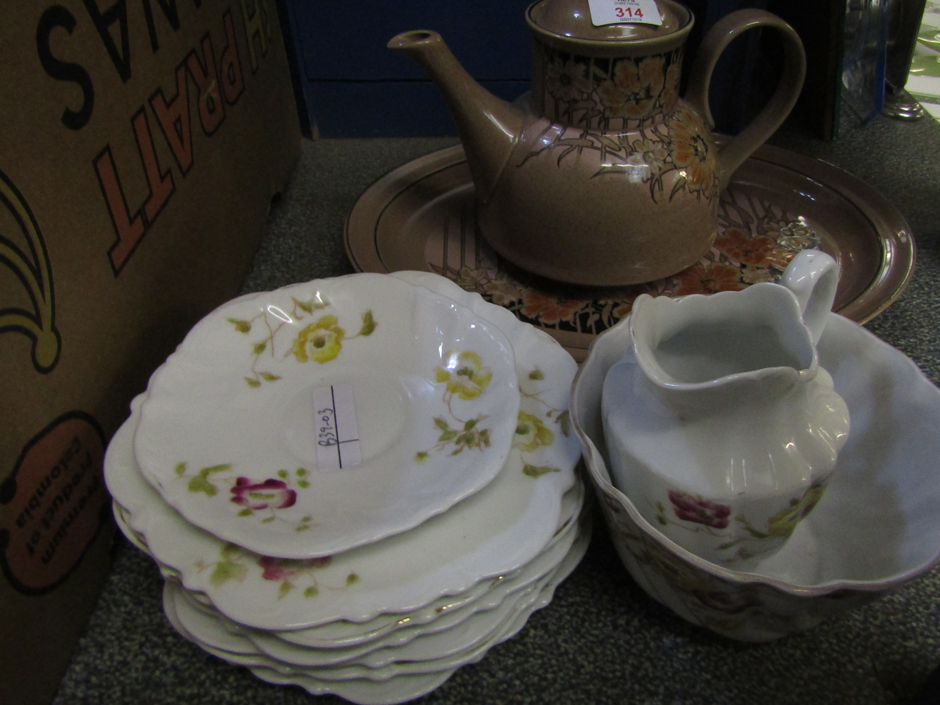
[request] Quick one: depth of the brown teapot near x=604, y=128?
(A) 519 millimeters (B) 316 millimeters
[reply] A
[request] For my lab report, what is the width of the white jug near x=729, y=412?
(A) 97 millimeters (B) 207 millimeters (C) 439 millimeters (D) 934 millimeters
[reply] A
[request] Which of the brown platter near x=735, y=260 and the white bowl near x=850, y=520 is at the greater distance from the camera?
(A) the brown platter (B) the white bowl
[reply] A
[request] If you stretched a string from the white jug near x=729, y=412 straight to the brown platter near x=735, y=260, how long would it be?
(A) 251 millimeters (B) 533 millimeters (C) 365 millimeters
[reply] A
[request] Please tell me how long the brown platter near x=735, y=260 is.
(A) 583 millimeters (B) 365 millimeters
[reply] B
[request] Find the distance between the white plate with yellow flower near x=391, y=559 and the white bowl near x=850, y=520.
(A) 366 millimeters (B) 203 millimeters
[reply] B
